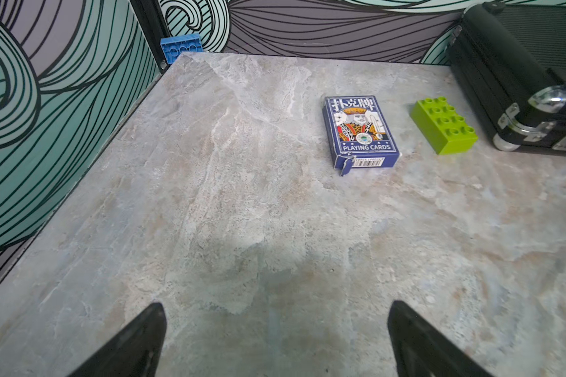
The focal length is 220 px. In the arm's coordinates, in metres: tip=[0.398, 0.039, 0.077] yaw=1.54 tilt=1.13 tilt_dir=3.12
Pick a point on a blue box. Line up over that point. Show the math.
Blue box: pixel (363, 146)
Going straight down, the gripper lands at: (280, 329)
Gap right in the picture ≈ 0.087 m
Gap up in the picture ≈ 0.143 m
Picture right, in the arm's axes = (cos(yaw), sin(yaw)) = (cos(1.54), sin(1.54)) = (0.031, 1.000)
Picture up, in the arm's axes = (-sin(yaw), cos(yaw)) = (-1.000, 0.031)
Move = gap right × picture right + gap up × picture up = 0.087 × (0.031, 1.000) + 0.143 × (-1.000, 0.031) = (-0.140, 0.091) m
Target = tip + move = (0.398, 0.039) + (-0.140, 0.091) = (0.258, 0.130) m
Length of the move = √((-0.140)² + 0.091²) = 0.167 m
Already lined up (within 0.02 m)? 0.167 ≥ 0.02, so no
